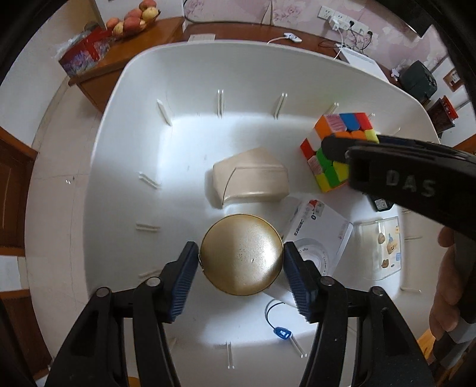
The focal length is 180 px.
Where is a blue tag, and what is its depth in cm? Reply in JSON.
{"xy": [283, 331], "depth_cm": 12.9}
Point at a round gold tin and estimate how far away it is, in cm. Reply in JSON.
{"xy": [242, 257], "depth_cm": 10.1}
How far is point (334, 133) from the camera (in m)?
0.12
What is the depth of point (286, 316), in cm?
13.5
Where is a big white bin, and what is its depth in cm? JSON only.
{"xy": [148, 74], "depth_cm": 10.0}
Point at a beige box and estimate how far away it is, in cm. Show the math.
Pixel: (253, 176)
Opposite edges: (212, 179), (287, 172)
Size in pixels = sqrt((287 - 212)^2 + (179 - 172)^2) = 75 px
Actual size: about 5.8 cm
Distance from the camera = focal length * actual size / size in pixels = 180 * 5.8 / 75 = 13.9 cm
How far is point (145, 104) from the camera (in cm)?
11.3
